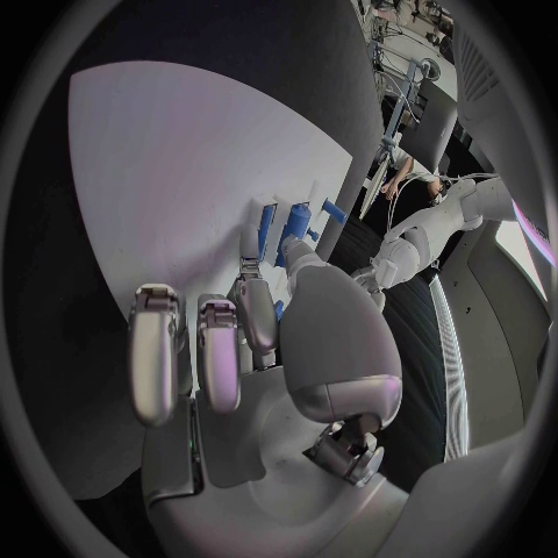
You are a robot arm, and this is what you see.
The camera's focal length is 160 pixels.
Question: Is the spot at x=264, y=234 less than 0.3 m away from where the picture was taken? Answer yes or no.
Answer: yes

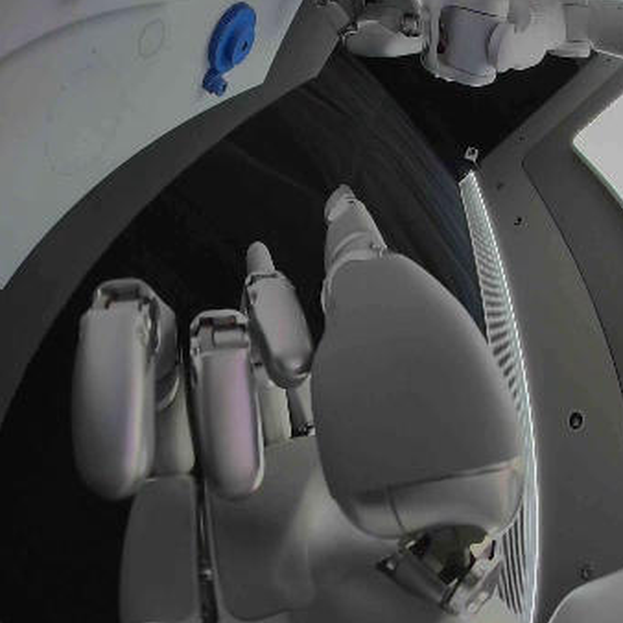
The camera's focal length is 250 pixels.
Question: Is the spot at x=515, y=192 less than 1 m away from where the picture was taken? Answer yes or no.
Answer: no

